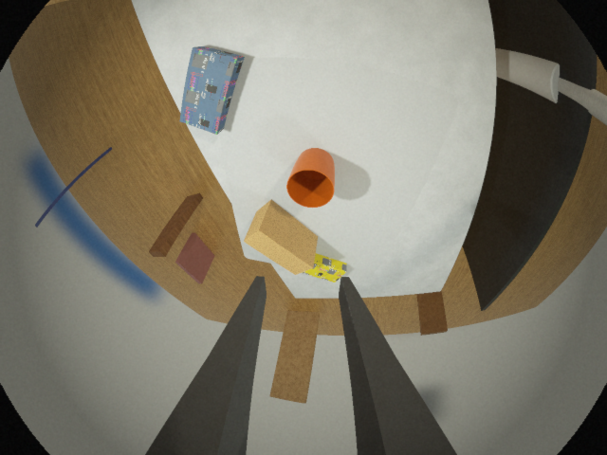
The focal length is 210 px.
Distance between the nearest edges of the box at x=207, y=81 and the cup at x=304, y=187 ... 0.150 meters
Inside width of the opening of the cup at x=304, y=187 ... 0.073 meters
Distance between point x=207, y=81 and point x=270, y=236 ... 0.308 meters
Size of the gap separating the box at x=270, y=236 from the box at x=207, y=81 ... 0.183 meters
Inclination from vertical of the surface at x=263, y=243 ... 90°
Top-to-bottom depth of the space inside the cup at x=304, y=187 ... 0.079 meters
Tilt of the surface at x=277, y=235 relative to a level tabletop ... 89°
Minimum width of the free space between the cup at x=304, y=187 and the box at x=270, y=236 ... 0.097 meters
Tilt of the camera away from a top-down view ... 48°
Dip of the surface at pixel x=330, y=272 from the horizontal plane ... 2°
